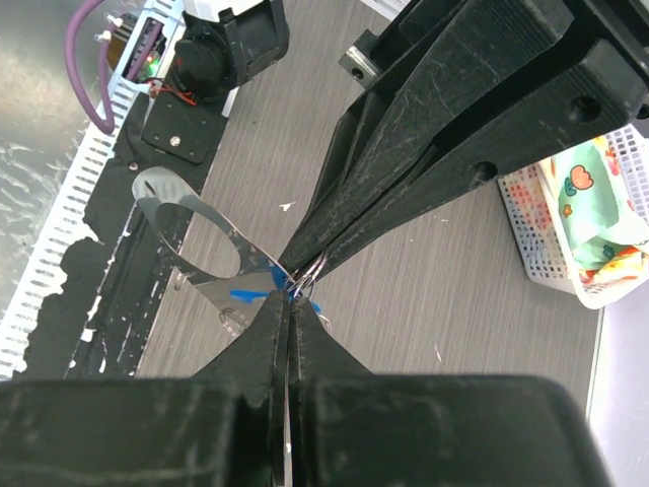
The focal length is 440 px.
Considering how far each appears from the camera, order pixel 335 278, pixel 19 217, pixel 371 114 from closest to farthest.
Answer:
pixel 371 114, pixel 19 217, pixel 335 278

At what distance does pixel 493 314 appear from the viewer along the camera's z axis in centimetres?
66.7

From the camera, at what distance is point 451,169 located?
0.470 ft

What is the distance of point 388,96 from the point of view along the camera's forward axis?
0.548ft

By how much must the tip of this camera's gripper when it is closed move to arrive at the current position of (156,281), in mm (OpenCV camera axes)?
(-164, 20, 301)

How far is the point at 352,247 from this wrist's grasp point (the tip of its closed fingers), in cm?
3.1

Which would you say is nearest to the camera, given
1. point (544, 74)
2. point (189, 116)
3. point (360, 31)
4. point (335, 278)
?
point (544, 74)

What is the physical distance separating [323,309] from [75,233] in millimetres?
287

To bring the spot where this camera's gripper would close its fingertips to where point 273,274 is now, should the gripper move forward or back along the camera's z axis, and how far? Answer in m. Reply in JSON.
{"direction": "forward", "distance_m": 0.025}

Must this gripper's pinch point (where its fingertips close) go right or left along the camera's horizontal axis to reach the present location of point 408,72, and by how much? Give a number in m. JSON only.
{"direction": "right", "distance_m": 0.042}

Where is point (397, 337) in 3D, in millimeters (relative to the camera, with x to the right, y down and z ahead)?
(95, 124, 583)

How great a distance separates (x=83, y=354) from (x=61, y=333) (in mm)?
29

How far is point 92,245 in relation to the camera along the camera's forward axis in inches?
16.62

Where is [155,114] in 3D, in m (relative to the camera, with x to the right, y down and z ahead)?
(-0.181, -0.138, 0.459)

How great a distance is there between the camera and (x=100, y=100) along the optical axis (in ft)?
1.44

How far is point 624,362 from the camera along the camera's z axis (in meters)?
0.75

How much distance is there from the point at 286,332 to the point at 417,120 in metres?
0.08

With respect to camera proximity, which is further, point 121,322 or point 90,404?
point 121,322

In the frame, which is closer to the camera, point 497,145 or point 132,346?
point 497,145

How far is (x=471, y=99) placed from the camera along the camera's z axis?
0.424 ft

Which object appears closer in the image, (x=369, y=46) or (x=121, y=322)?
(x=369, y=46)

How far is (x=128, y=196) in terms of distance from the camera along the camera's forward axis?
0.44 meters

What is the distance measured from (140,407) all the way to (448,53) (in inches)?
4.81

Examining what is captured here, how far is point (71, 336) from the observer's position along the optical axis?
40.5 cm

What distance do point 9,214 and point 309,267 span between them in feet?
1.21

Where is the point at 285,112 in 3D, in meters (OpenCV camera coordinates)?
(-0.049, -0.162, 0.542)

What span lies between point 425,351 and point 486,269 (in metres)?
0.16
